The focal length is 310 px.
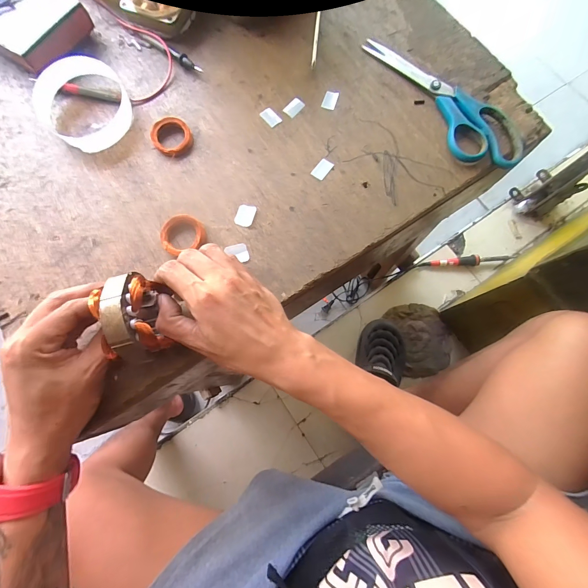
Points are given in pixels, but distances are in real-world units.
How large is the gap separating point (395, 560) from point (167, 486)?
633 millimetres

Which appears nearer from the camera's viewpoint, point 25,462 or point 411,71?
point 25,462

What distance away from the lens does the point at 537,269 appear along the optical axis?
455mm

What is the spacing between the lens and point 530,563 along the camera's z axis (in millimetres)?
218

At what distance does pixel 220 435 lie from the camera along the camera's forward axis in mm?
747

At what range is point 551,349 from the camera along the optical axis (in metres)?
0.337

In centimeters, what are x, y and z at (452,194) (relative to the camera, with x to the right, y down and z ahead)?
(17.9, -11.2, 34.6)

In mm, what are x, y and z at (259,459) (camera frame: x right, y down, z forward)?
(-82, 393, 727)

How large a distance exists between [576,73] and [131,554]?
2043 mm

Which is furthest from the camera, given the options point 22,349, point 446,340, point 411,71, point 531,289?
point 446,340

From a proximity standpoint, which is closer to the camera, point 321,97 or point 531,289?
point 321,97

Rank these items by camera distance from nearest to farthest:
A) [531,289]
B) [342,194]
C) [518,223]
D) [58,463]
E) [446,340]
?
1. [58,463]
2. [342,194]
3. [531,289]
4. [446,340]
5. [518,223]

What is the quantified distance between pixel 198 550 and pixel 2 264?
40.6 centimetres

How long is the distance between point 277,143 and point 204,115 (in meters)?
0.097

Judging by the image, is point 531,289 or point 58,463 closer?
point 58,463

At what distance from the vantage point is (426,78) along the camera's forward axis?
371 millimetres

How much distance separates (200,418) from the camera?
2.488ft

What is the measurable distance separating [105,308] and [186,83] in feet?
1.014

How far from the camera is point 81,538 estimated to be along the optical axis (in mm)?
364

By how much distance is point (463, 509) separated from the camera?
256mm

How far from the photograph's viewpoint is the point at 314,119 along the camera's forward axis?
0.367 m

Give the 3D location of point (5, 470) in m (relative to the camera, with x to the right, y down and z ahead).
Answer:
(-0.222, 0.136, 0.237)

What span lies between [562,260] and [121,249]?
0.550 meters
